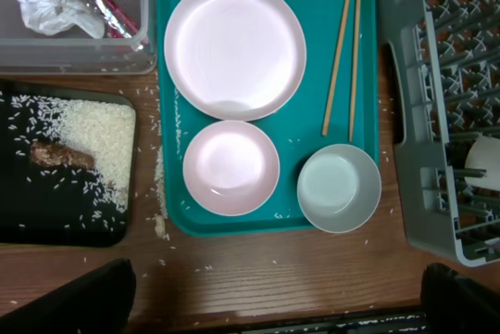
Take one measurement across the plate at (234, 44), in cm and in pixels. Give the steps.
Physical size ≈ 18.3 cm
Edges: (166, 60), (306, 60)
Size in the image = 306 - 166 = 140 px
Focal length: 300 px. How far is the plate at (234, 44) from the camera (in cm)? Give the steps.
Distance = focal length × physical size / size in the image = 300 × 18.3 / 140 = 39.2 cm
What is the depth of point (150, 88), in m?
0.398
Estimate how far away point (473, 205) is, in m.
0.470
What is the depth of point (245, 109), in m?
0.415
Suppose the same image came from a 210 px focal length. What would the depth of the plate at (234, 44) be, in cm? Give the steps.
Distance = focal length × physical size / size in the image = 210 × 18.3 / 140 = 27.4 cm
